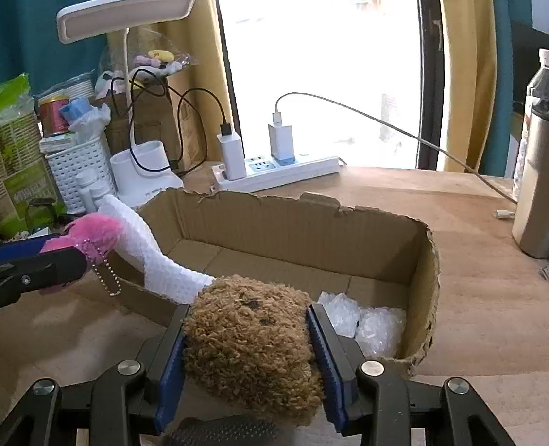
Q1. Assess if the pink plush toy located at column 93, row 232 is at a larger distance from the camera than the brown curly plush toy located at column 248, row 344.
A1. yes

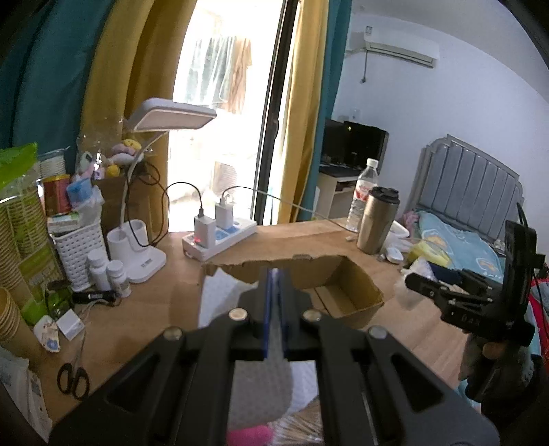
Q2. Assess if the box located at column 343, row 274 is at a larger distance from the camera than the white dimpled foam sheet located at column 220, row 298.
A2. yes

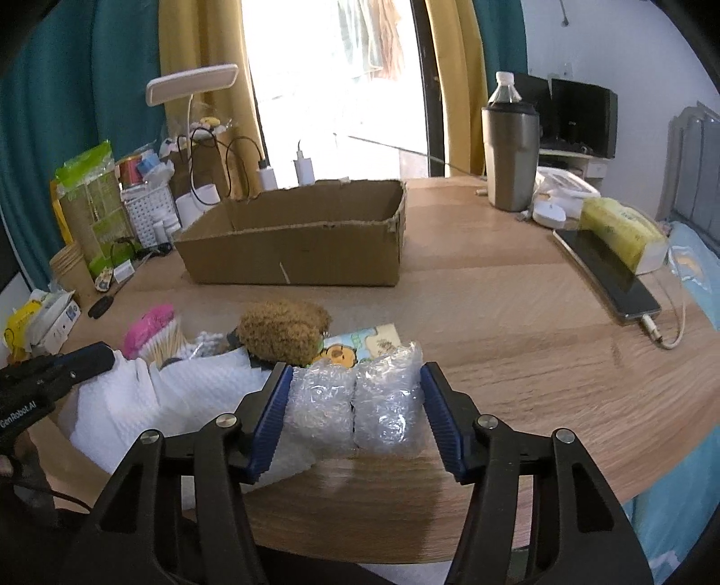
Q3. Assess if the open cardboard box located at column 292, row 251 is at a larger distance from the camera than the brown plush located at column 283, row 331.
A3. yes

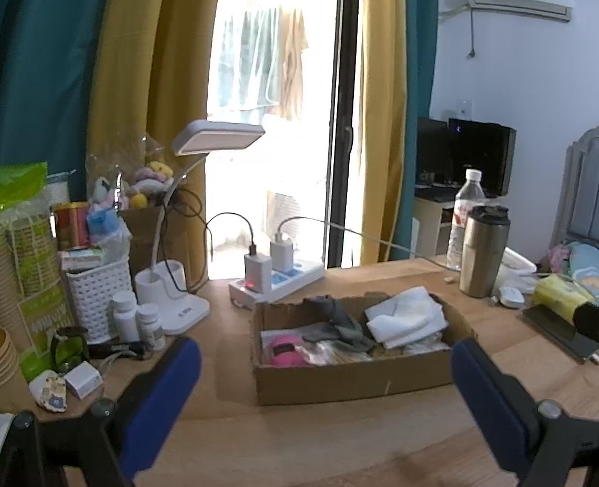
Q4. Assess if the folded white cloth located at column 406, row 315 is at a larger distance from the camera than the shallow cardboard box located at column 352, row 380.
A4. yes

